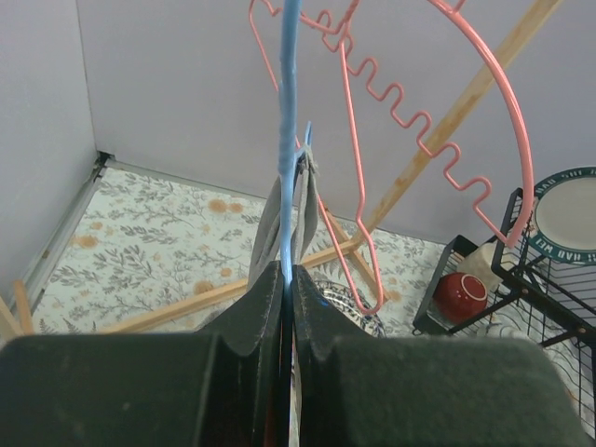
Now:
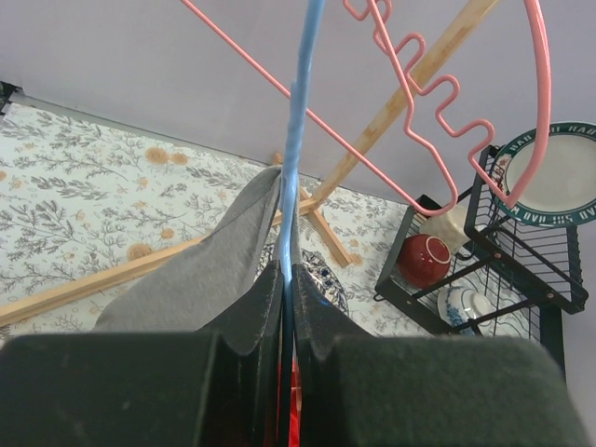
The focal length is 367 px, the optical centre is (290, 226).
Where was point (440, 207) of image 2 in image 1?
[476, 246]
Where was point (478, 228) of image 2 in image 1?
[504, 266]
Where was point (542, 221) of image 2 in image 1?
[577, 258]
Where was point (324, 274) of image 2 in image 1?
[364, 308]
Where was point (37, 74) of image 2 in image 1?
[127, 144]
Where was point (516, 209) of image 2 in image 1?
[549, 248]
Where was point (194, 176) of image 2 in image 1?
[248, 222]
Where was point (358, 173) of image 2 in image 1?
[394, 217]
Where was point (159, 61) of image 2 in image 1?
[221, 130]
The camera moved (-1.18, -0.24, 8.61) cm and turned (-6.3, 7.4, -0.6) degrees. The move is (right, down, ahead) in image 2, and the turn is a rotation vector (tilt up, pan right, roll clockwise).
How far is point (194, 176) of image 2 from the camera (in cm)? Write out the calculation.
Match in image 1: (248, 222)
Lens distortion: small
Without the rotation = (248, 222) rotated by (6.3, -7.4, 0.6) degrees = (199, 180)
Parallax in x = 199 − 194 = 5 px, too small to triangulate
Estimated depth ≈ 67.3 cm
